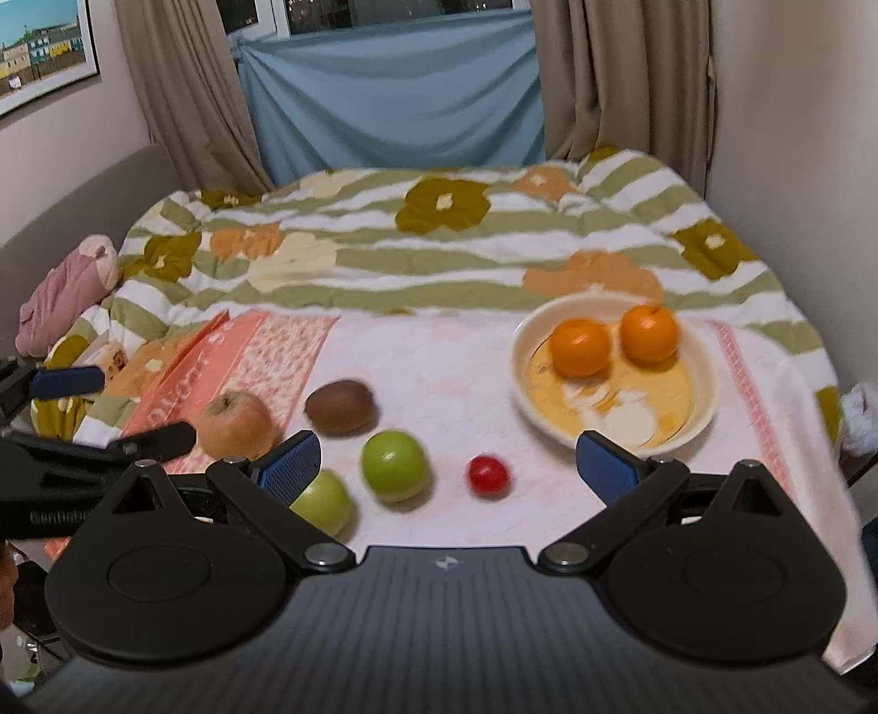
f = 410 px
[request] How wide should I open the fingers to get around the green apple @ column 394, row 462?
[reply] 48 mm
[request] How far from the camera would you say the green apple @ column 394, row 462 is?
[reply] 280 mm
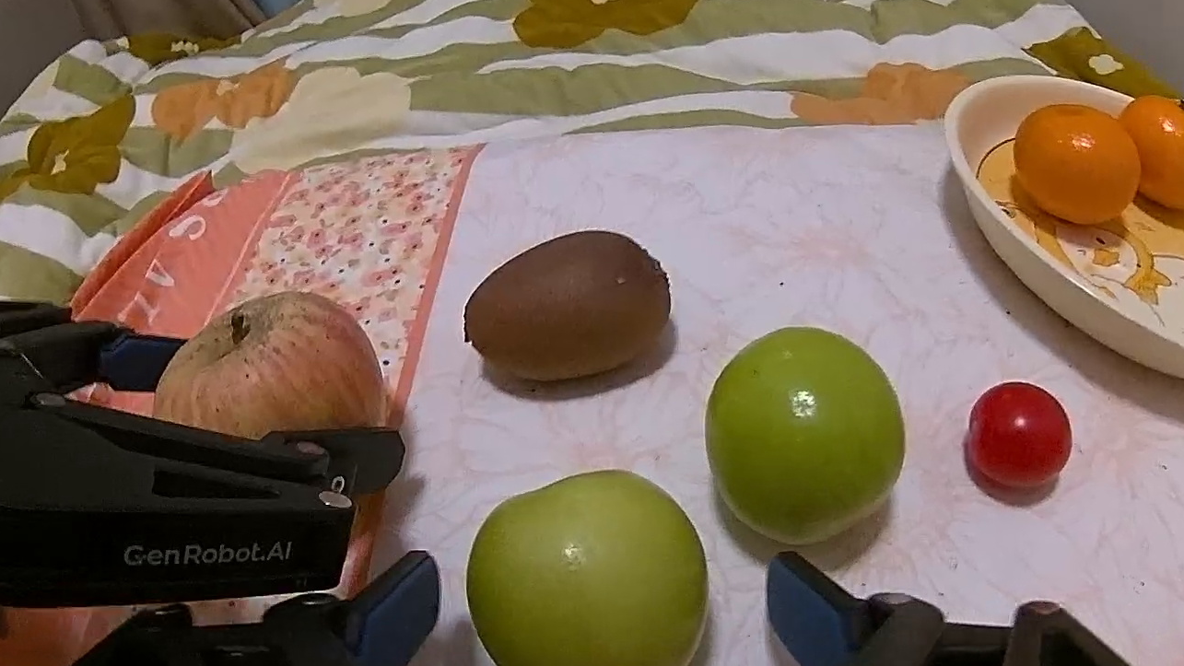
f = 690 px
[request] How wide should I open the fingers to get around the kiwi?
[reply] 46 mm
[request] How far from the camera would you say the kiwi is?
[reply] 208 mm
